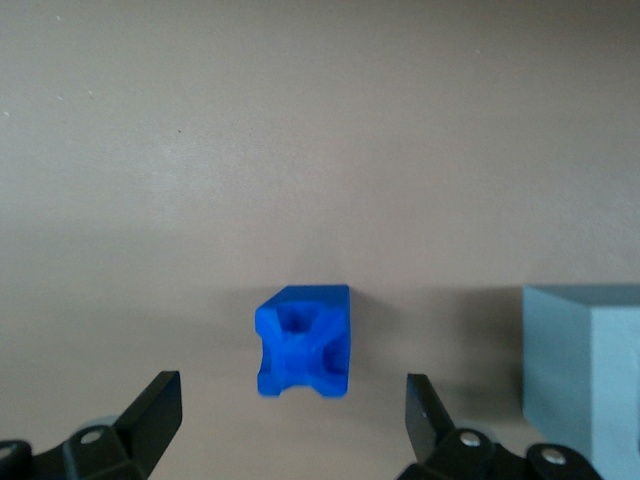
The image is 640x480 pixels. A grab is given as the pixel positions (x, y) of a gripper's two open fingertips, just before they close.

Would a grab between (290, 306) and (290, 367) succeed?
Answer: No

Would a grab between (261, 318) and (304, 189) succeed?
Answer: No

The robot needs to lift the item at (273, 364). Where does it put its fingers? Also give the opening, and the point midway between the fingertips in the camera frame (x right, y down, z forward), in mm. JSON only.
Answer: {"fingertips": [[248, 339], [368, 334]], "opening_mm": 68, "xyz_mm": [-9, 55, 218]}

